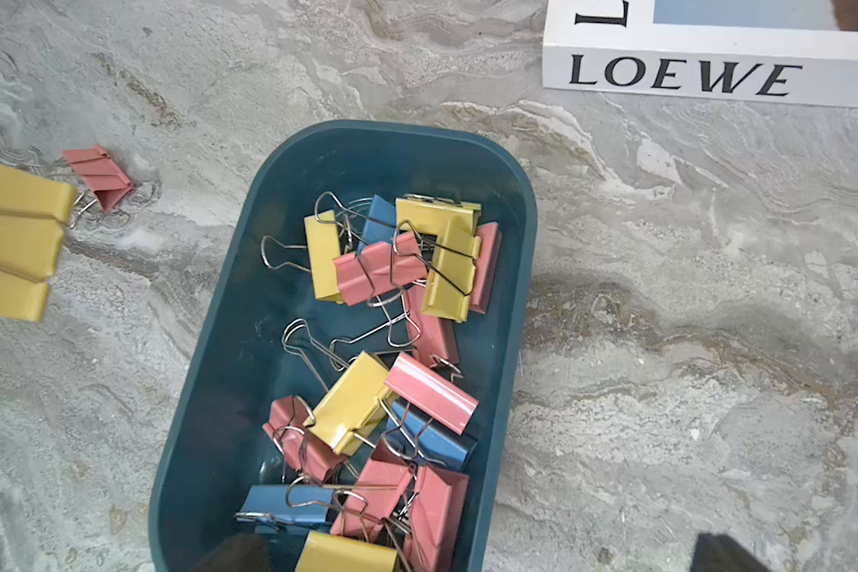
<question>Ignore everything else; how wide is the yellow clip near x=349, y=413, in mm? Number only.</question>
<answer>32</answer>
